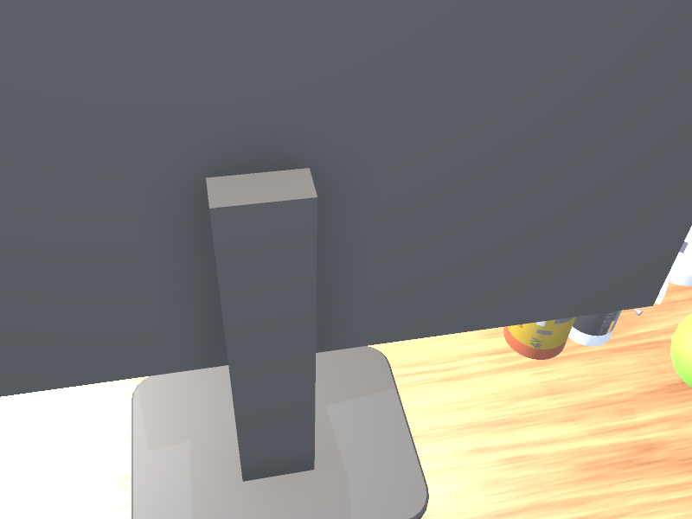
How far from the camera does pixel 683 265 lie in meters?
0.722

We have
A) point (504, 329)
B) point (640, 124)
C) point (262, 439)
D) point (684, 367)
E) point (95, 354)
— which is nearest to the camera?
point (640, 124)

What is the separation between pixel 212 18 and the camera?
1.082 feet

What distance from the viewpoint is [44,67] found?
1.082ft

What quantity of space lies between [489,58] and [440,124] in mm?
43

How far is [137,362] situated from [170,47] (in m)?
0.225

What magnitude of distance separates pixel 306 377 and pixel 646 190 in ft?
0.811

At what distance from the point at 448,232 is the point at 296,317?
107 millimetres

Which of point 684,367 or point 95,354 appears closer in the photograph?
point 95,354

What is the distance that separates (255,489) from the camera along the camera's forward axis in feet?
1.819

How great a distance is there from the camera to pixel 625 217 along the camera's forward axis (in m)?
0.479

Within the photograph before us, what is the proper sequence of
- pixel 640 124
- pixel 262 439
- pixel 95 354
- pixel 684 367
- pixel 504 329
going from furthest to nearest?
pixel 504 329 > pixel 684 367 > pixel 262 439 > pixel 95 354 > pixel 640 124

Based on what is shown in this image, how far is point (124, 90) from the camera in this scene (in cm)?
34.5

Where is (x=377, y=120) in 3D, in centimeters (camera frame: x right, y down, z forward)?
(1.6, -7.3, 38.6)

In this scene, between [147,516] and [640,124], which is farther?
[147,516]

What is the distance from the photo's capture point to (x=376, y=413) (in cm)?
60.6

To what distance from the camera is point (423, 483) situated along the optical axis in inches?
22.16

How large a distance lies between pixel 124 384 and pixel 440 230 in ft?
1.076

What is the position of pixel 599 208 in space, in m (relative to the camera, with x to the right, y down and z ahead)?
(0.160, -0.032, 0.468)

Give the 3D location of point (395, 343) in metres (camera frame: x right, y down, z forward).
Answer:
(0.045, 0.077, 0.673)

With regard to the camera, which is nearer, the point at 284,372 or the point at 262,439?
the point at 284,372

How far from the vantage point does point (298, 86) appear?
36.3cm

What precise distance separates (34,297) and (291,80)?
0.648 ft
